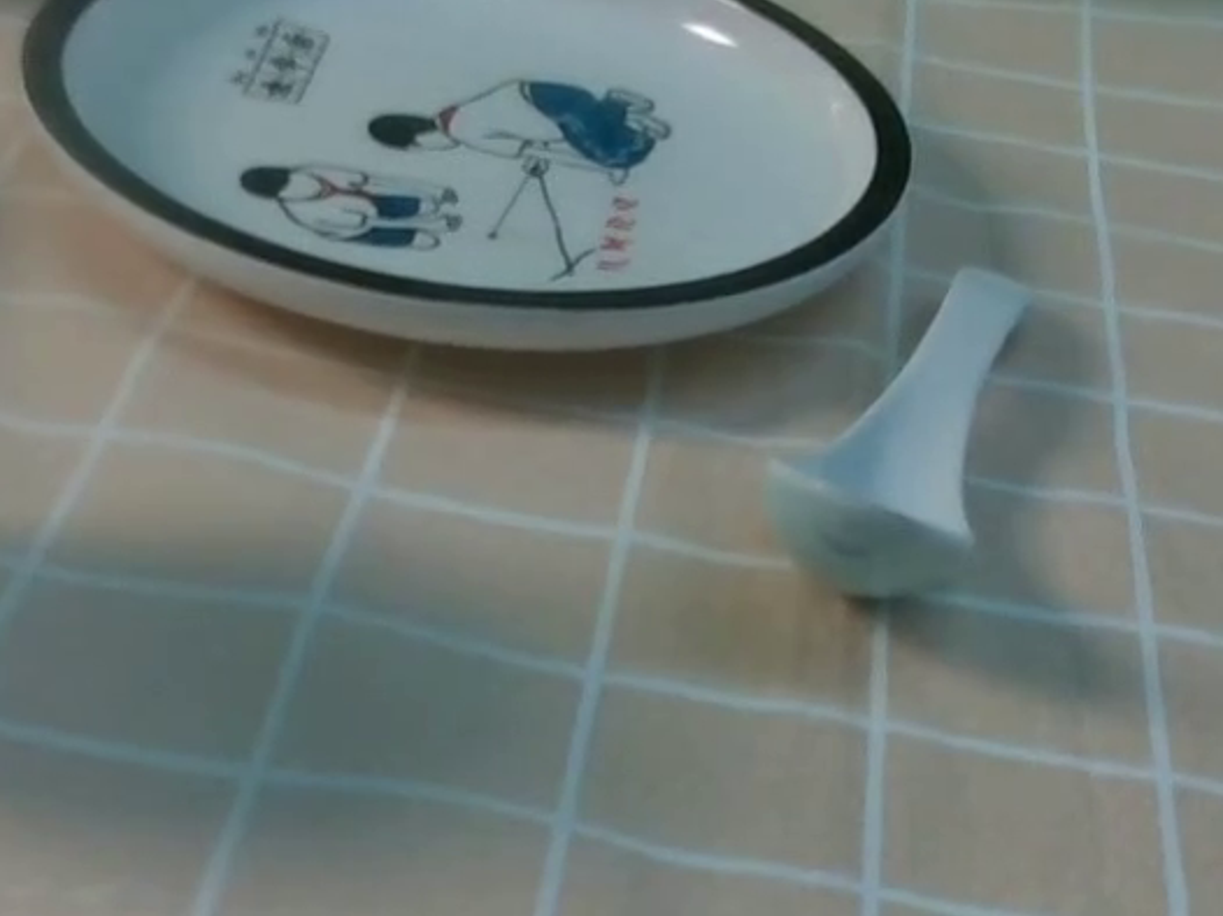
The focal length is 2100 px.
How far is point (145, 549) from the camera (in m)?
0.359
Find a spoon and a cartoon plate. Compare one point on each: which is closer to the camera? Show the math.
Spoon: at (866, 501), depth: about 37.0 cm
Cartoon plate: at (319, 94), depth: about 48.2 cm
Comparison: 37.0 < 48.2
Closer: spoon
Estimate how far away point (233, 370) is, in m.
0.405
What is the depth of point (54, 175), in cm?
44.9
